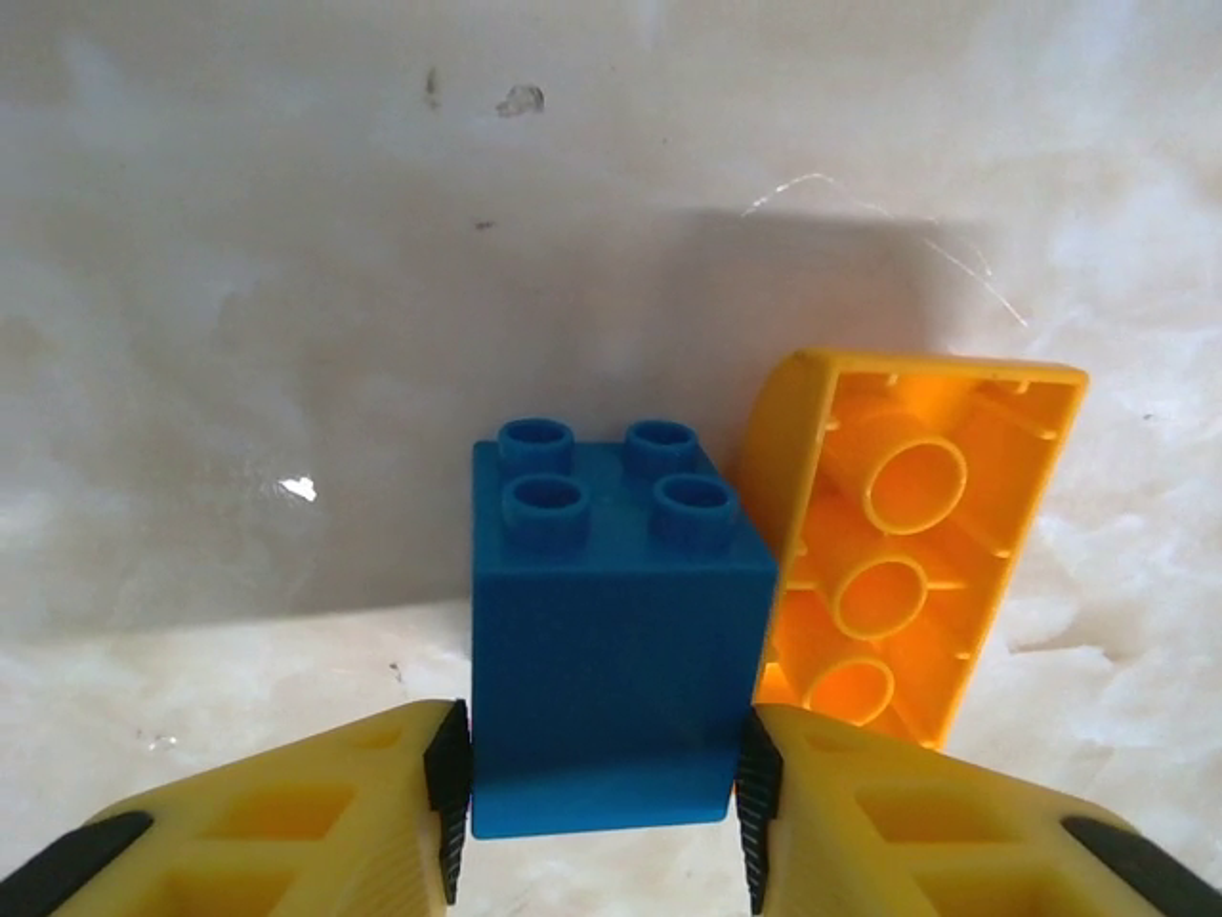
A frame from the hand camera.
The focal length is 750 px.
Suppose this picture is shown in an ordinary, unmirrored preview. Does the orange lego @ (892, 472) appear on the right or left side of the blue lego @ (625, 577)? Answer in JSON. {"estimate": "right"}
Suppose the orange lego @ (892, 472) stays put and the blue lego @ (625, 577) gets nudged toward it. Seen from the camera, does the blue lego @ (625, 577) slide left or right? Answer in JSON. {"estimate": "right"}
